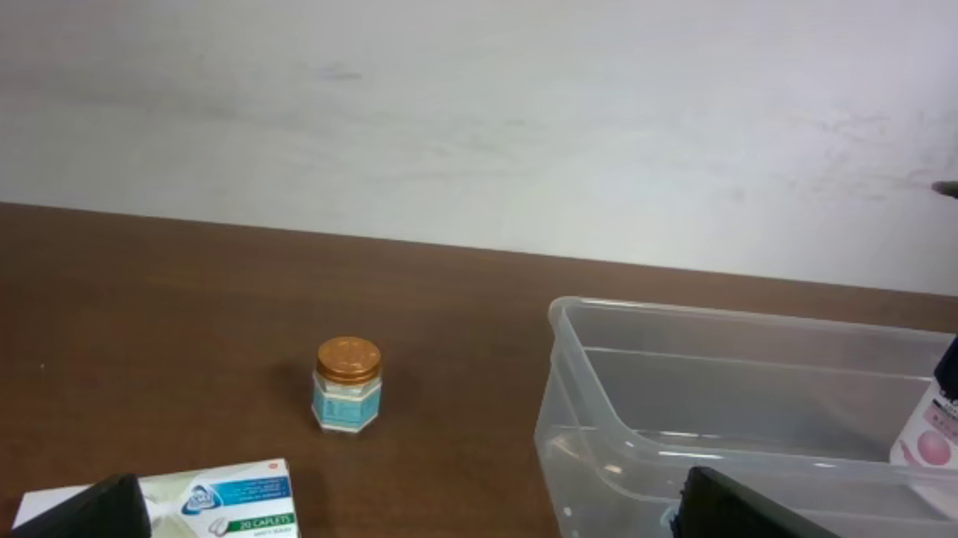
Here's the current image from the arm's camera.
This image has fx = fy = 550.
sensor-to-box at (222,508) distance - 10.3 inches
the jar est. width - 1.6 inches
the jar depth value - 13.2 inches
